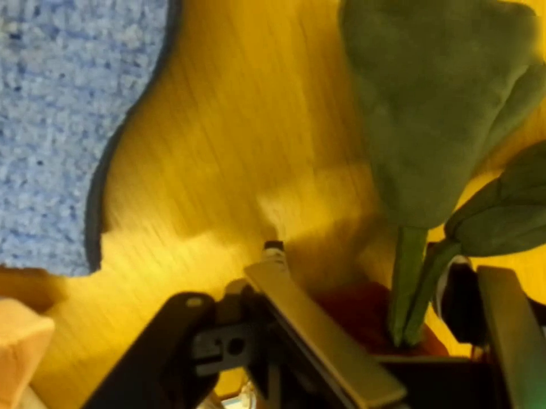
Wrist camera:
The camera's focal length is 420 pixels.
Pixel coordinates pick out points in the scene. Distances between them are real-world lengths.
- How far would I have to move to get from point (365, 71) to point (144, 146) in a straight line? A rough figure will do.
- Close to 8 centimetres.
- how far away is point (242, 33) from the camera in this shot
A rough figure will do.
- 14 centimetres or so.
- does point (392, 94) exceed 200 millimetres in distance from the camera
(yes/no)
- No.
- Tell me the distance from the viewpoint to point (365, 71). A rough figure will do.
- I'd say 12 centimetres.
